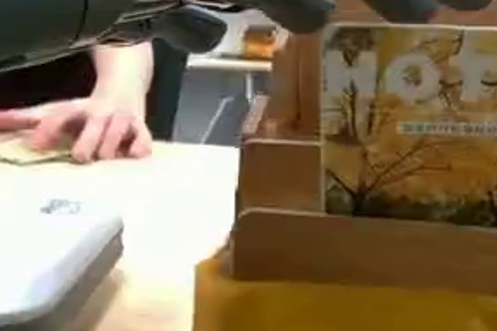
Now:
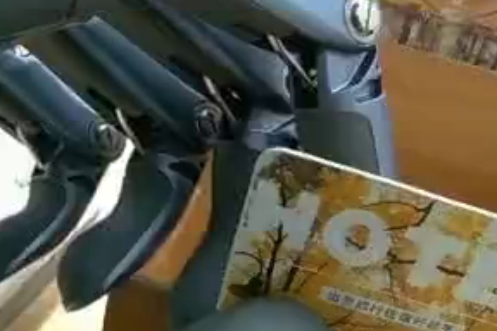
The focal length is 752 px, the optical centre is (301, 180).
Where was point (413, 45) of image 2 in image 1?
out of view
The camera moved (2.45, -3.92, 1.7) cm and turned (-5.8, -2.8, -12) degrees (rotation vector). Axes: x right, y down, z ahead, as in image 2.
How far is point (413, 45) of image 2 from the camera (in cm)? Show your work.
Match in image 1: out of view, so can't triangulate
Depth ≈ 23.7 cm
